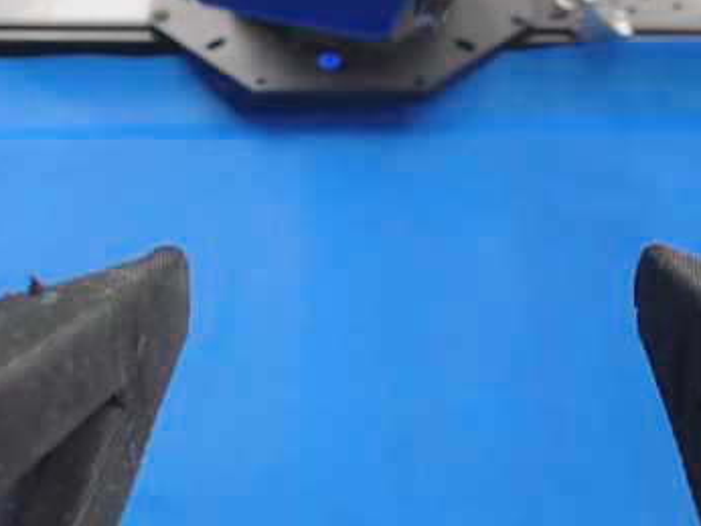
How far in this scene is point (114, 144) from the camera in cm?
64.3

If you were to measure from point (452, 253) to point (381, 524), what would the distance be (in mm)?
148

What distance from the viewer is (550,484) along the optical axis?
0.507m

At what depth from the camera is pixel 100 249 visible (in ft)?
1.952

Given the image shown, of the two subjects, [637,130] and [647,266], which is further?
[637,130]

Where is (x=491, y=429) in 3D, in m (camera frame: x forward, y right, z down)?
(0.525, 0.057, 0.068)

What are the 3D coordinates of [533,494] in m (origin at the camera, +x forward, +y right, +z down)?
(0.504, 0.072, 0.091)

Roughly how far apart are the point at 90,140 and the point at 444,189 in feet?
0.586

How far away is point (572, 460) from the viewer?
515mm

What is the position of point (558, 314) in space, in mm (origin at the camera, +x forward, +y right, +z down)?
(569, 92, 23)

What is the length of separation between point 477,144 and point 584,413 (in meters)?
0.170

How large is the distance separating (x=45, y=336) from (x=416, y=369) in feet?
1.409

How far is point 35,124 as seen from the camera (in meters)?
0.653

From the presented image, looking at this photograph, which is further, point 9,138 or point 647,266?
point 9,138

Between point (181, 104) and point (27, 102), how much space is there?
0.079 meters

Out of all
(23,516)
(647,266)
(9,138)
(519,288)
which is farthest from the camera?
(9,138)

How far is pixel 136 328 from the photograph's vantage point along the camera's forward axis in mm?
146

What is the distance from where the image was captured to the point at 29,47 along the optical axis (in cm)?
67.9

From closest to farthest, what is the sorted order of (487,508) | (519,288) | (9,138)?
(487,508) < (519,288) < (9,138)

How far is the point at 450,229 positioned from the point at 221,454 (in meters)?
0.161

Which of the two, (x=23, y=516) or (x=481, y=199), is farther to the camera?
(x=481, y=199)

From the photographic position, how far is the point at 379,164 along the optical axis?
2.081ft

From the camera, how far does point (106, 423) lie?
0.472ft
